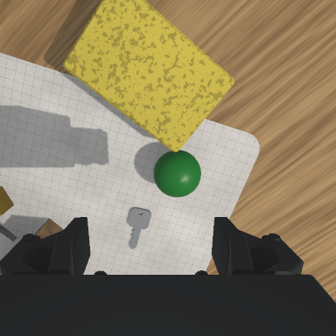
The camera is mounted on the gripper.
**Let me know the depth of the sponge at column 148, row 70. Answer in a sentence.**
The depth is 0.189 m.

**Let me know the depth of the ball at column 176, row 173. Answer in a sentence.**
The depth is 0.213 m.

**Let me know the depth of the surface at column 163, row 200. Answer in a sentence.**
The depth is 0.265 m.

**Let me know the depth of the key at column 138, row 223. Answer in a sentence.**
The depth is 0.268 m.

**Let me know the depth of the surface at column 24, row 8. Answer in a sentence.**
The depth is 0.207 m.

